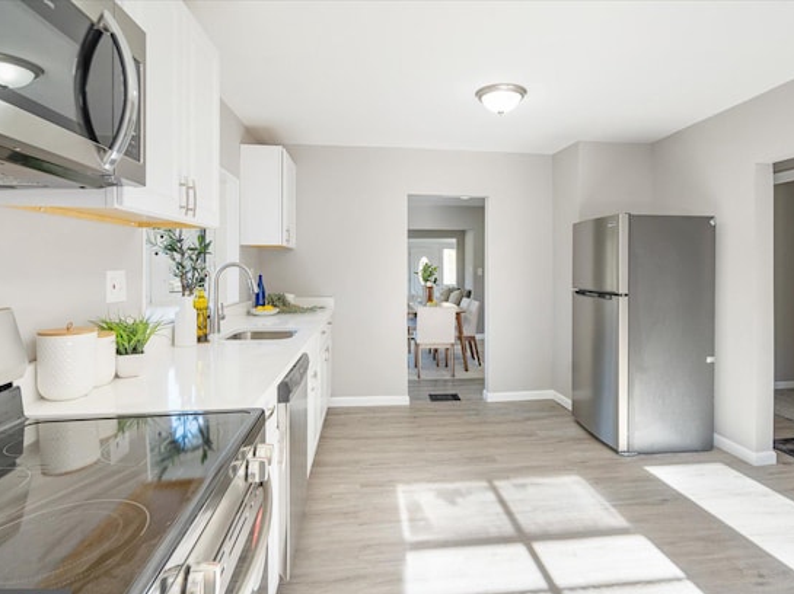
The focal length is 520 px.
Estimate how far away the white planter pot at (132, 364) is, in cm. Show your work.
Edges: (115, 366), (144, 366)
Actual size ≈ 9.8 cm
Size in pixels = 144 - 115 = 29 px
Depth = focal length * actual size / size in pixels = 520 * 9.8 / 29 = 175.7 cm
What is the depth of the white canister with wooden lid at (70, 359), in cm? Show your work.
Edges: (66, 326), (66, 401)
Actual size ≈ 20.4 cm
Size in pixels = 401 - 326 = 75 px
Depth = focal length * actual size / size in pixels = 520 * 20.4 / 75 = 141.4 cm
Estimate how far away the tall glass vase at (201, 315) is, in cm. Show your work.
Edges: (200, 288), (200, 342)
Actual size ≈ 26.2 cm
Size in pixels = 342 - 288 = 54 px
Depth = focal length * actual size / size in pixels = 520 * 26.2 / 54 = 252.3 cm
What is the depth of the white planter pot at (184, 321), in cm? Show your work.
Edges: (185, 296), (184, 347)
Actual size ≈ 23.0 cm
Size in pixels = sqrt((185 - 184)^2 + (347 - 296)^2) = 51 px
Depth = focal length * actual size / size in pixels = 520 * 23.0 / 51 = 234.5 cm
